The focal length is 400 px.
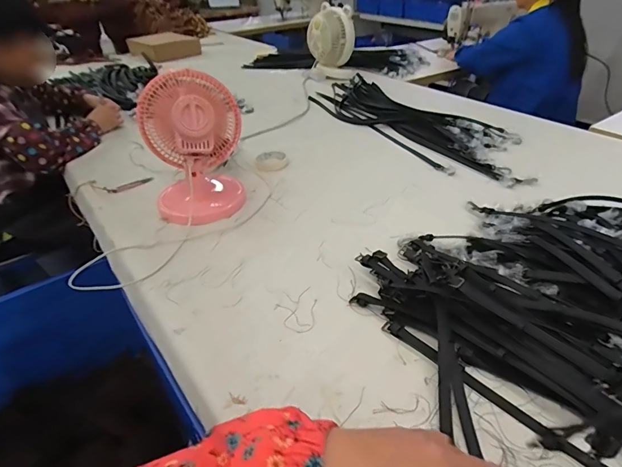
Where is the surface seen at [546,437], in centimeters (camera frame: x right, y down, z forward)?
(20.9, 18.2, 33.7)

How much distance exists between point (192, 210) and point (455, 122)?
0.793 m

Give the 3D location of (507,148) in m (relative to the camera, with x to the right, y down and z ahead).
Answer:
(0.532, -0.228, 1.032)

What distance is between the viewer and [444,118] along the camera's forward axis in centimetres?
117.9

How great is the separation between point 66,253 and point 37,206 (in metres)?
0.185

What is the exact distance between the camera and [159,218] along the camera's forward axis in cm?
84.2

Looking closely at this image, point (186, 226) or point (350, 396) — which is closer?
point (350, 396)

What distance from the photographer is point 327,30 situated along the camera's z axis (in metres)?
1.538

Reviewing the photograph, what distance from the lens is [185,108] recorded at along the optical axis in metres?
0.756

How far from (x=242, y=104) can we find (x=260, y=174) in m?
0.475

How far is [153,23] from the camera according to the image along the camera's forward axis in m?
2.516

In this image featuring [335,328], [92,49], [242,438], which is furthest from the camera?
[92,49]

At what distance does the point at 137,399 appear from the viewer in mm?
1237

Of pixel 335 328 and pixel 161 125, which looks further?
pixel 161 125

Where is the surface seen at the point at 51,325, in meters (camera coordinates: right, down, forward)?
(-0.700, 0.249, 1.128)

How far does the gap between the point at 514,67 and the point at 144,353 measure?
5.601ft

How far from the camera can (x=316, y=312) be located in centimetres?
63.4

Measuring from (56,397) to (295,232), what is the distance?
0.888 metres

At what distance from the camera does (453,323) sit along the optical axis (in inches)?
21.96

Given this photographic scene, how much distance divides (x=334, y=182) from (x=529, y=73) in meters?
1.106

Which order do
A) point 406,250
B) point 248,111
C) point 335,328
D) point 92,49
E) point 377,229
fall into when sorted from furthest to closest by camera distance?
point 92,49 > point 248,111 > point 377,229 > point 406,250 > point 335,328

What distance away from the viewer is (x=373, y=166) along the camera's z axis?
103.5 cm

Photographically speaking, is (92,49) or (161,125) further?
(92,49)
